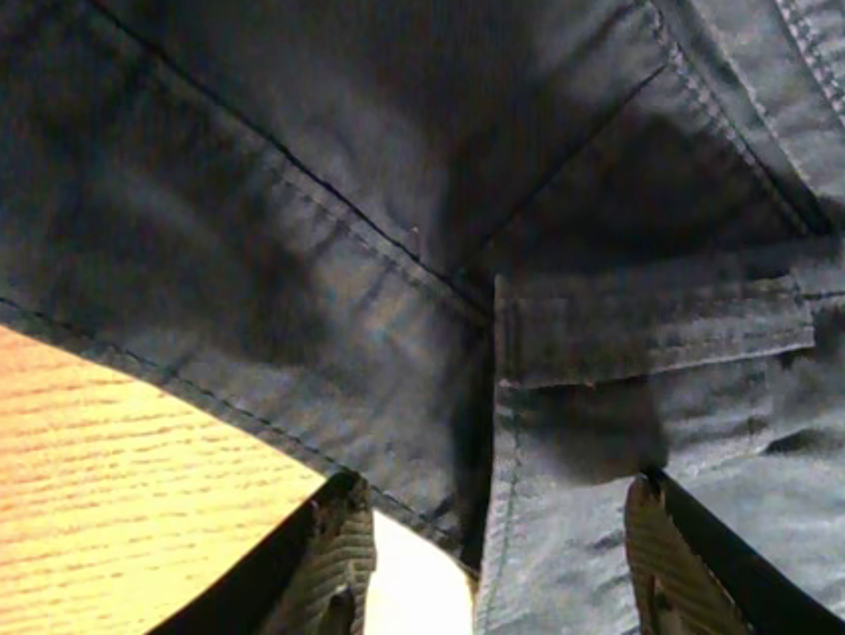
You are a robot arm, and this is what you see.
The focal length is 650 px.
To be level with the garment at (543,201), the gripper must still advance 0.039 m.
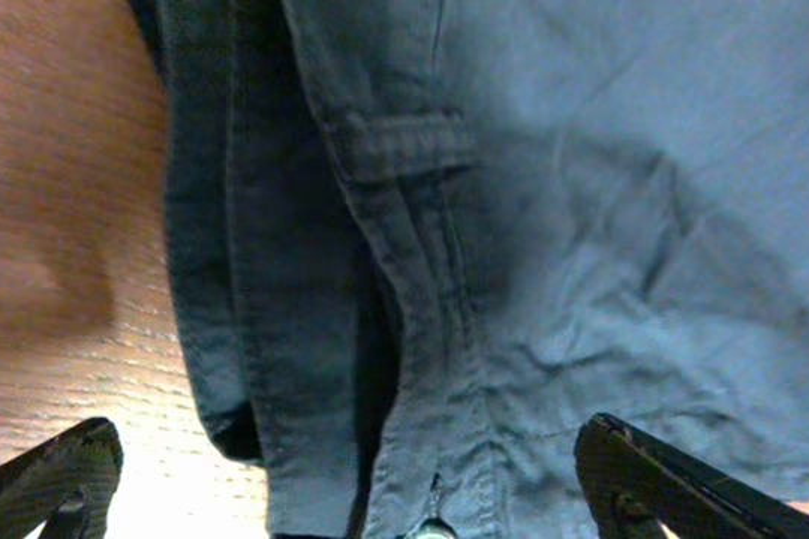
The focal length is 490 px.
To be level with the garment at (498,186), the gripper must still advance 0.087 m.
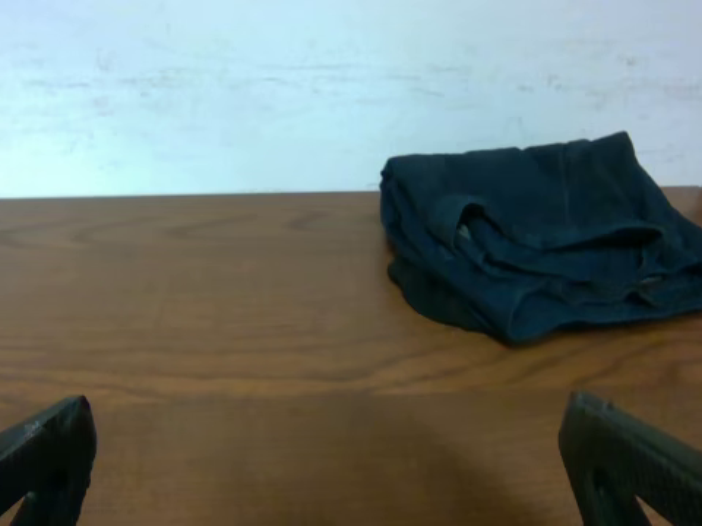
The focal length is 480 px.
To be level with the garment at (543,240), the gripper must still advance 0.292 m.
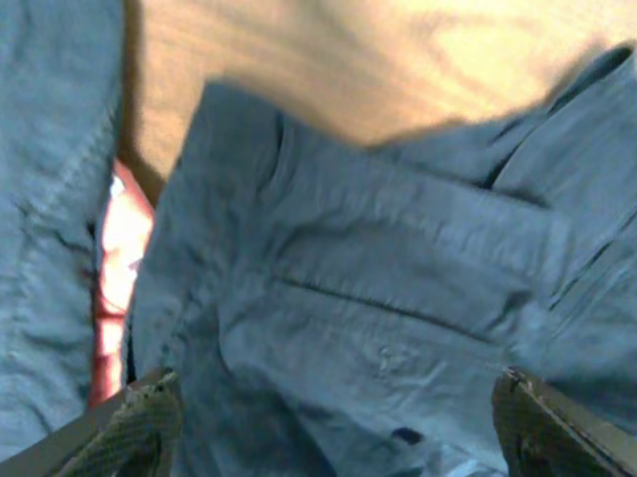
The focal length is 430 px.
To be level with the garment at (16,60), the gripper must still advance 0.160 m.
